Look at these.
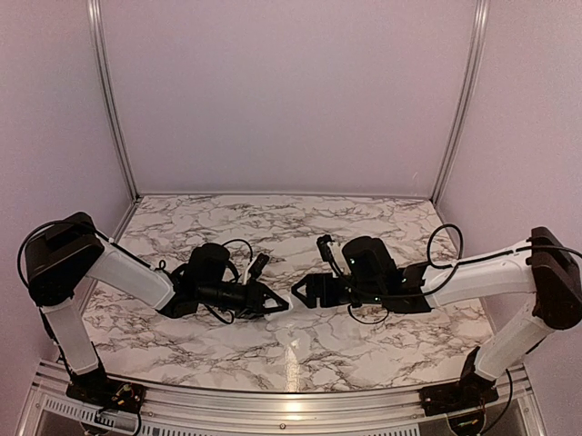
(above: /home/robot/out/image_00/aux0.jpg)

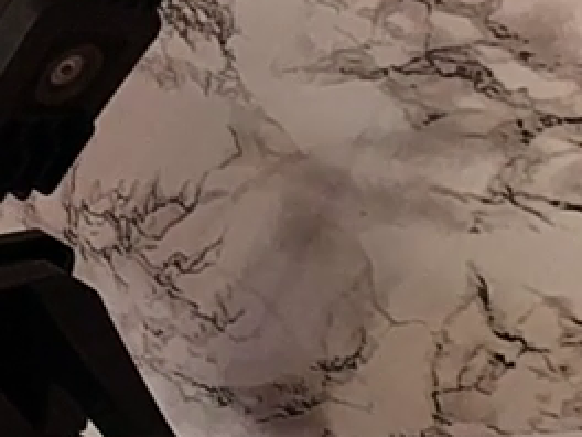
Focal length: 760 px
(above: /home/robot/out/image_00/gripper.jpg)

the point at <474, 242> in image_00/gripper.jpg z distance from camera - 8.7 in
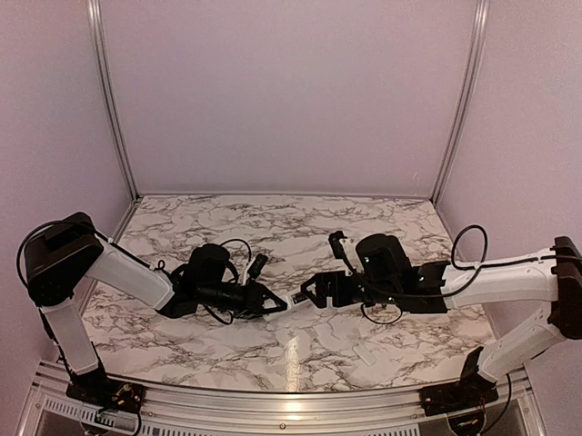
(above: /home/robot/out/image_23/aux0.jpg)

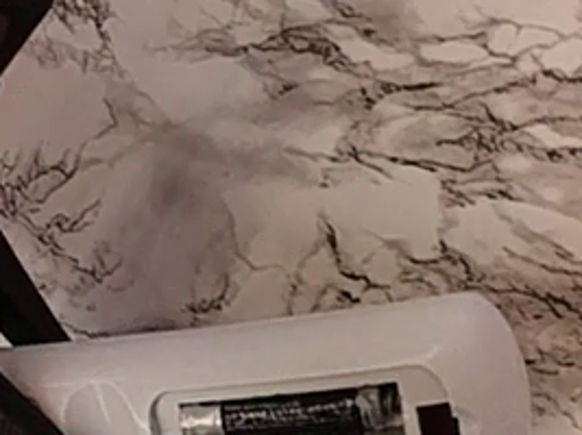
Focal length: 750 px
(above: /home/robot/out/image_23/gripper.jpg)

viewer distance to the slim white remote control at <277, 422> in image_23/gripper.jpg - 5.7 in
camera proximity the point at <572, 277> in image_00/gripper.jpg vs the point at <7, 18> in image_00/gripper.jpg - The point at <7, 18> in image_00/gripper.jpg
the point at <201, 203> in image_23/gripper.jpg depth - 10.9 in
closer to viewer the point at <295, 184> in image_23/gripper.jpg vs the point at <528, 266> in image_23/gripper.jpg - The point at <528, 266> in image_23/gripper.jpg
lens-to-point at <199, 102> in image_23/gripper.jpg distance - 11.5 in
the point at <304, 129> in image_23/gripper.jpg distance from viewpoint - 10.4 in
